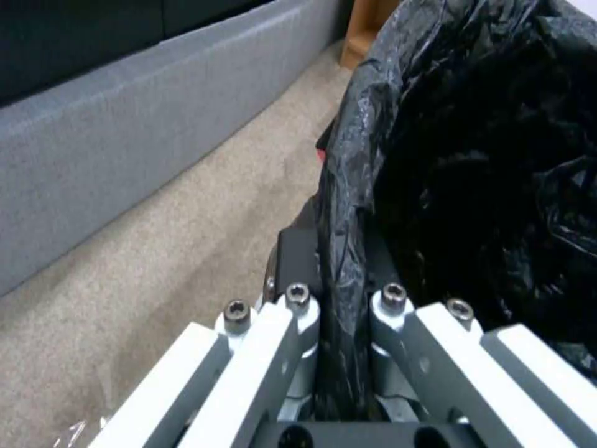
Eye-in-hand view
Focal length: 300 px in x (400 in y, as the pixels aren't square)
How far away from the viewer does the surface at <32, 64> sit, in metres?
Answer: 0.317 metres
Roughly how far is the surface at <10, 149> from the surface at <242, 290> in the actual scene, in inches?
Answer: 12.0 inches
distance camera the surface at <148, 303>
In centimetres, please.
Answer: 43.6 centimetres
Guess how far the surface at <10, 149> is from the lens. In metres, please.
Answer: 0.317 metres
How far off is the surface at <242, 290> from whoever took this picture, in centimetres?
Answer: 48.3 centimetres
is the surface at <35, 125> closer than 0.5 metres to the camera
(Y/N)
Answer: Y
